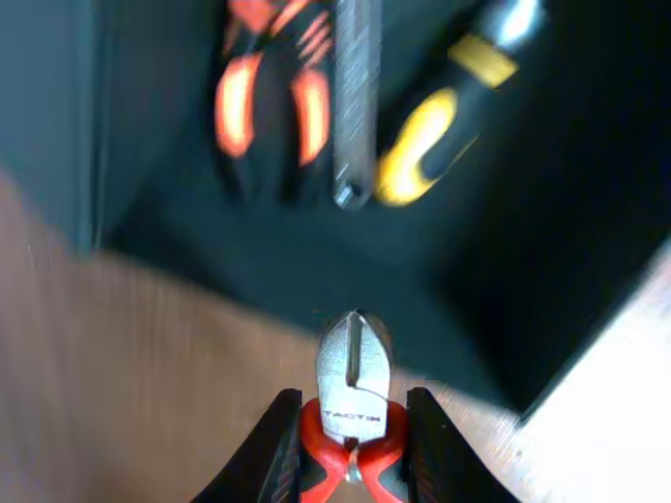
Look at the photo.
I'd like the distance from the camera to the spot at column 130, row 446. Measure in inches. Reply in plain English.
From the viewpoint of this photo, the spot at column 130, row 446 is 15.7 in away.
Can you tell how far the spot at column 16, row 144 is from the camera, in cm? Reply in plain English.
The spot at column 16, row 144 lies at roughly 16.9 cm from the camera.
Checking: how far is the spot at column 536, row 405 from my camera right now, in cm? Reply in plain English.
The z-distance from the camera to the spot at column 536, row 405 is 17.1 cm.
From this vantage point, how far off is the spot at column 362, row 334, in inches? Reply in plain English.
Relative to the camera, the spot at column 362, row 334 sits at a depth of 3.2 in.
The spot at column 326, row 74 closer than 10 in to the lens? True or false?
true
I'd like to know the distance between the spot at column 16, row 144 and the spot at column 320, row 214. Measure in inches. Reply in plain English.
The distance of the spot at column 16, row 144 from the spot at column 320, row 214 is about 4.9 in.
